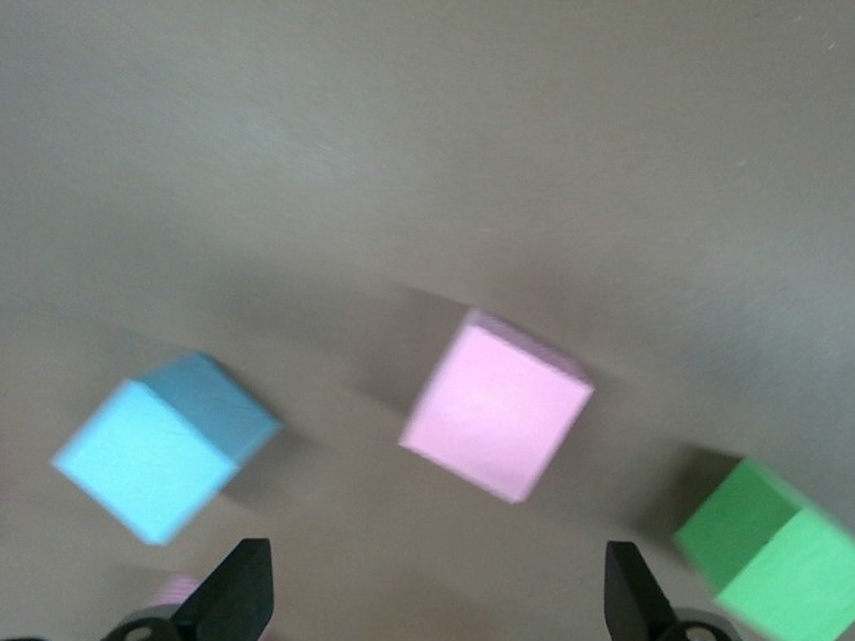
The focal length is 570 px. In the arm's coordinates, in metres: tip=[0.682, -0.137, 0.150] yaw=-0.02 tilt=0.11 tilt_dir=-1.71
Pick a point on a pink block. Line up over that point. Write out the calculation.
Pink block: pixel (503, 396)
Spot straight below the gripper: (453, 456)
Gap right in the image ~ 0.022 m
Gap up in the image ~ 0.027 m
Image right, in the arm's axes = (cos(yaw), sin(yaw)) = (cos(-0.02), sin(-0.02)) = (1.000, -0.020)
Image up, in the arm's axes = (-sin(yaw), cos(yaw)) = (0.020, 1.000)
Move = gap right * image right + gap up * image up = 0.022 * (1.000, -0.020) + 0.027 * (0.020, 1.000) = (0.023, 0.027) m
New position = tip + move = (0.682, -0.137) + (0.023, 0.027) = (0.705, -0.110) m
Length of the move = sqrt(0.023**2 + 0.027**2) = 0.035 m
Lined up before the move (within 0.02 m)? 0.035 >= 0.02, so no
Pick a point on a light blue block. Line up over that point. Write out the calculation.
Light blue block: pixel (178, 429)
Spot straight below the gripper: (453, 456)
Gap right in the image ~ -0.124 m
Gap up in the image ~ 0.015 m
Image right, in the arm's axes = (cos(yaw), sin(yaw)) = (cos(-0.02), sin(-0.02)) = (1.000, -0.020)
Image up, in the arm's axes = (-sin(yaw), cos(yaw)) = (0.020, 1.000)
Move = gap right * image right + gap up * image up = -0.124 * (1.000, -0.020) + 0.015 * (0.020, 1.000) = (-0.124, 0.017) m
New position = tip + move = (0.682, -0.137) + (-0.124, 0.017) = (0.558, -0.120) m
Length of the move = sqrt((-0.124)**2 + 0.017**2) = 0.125 m
Lined up before the move (within 0.02 m)? 0.125 >= 0.02, so no
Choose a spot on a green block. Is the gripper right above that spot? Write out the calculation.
Green block: pixel (783, 568)
Spot straight below the gripper: (453, 456)
Gap right in the image ~ 0.155 m
Gap up in the image ~ -0.060 m
Image right, in the arm's axes = (cos(yaw), sin(yaw)) = (cos(-0.02), sin(-0.02)) = (1.000, -0.020)
Image up, in the arm's axes = (-sin(yaw), cos(yaw)) = (0.020, 1.000)
Move = gap right * image right + gap up * image up = 0.155 * (1.000, -0.020) + (-0.060) * (0.020, 1.000) = (0.154, -0.063) m
New position = tip + move = (0.682, -0.137) + (0.154, -0.063) = (0.836, -0.200) m
Length of the move = sqrt(0.154**2 + (-0.063)**2) = 0.166 m
Lined up (within 0.02 m)? 0.166 >= 0.02, so no
